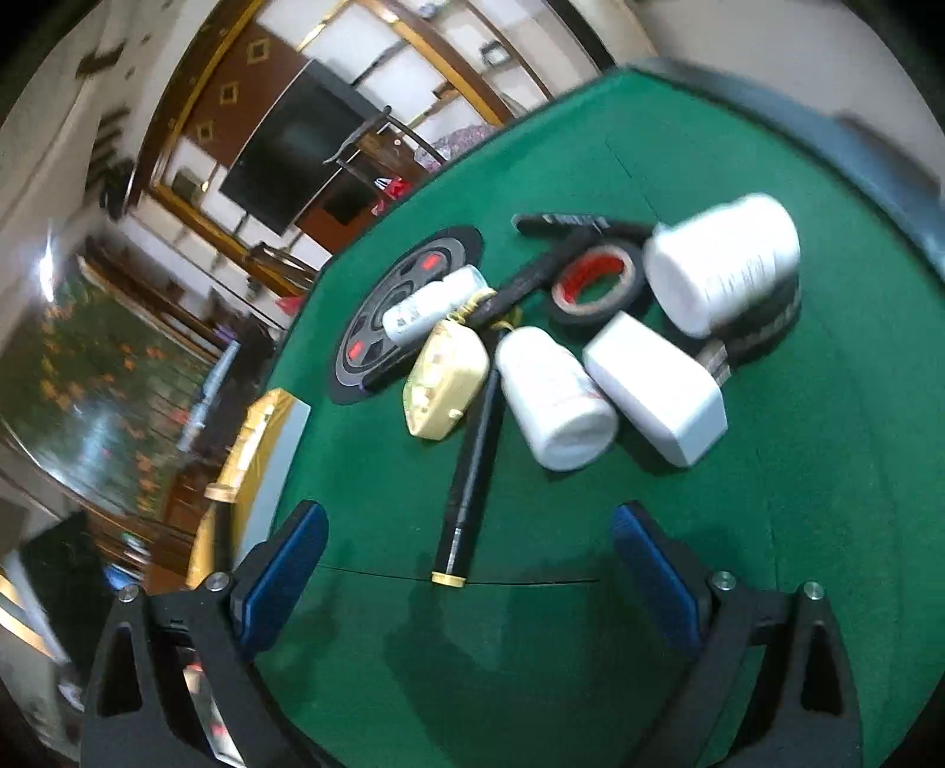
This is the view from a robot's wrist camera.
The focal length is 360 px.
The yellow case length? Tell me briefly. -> About 0.066 m.
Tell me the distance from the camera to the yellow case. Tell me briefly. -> 0.184 m from the camera.
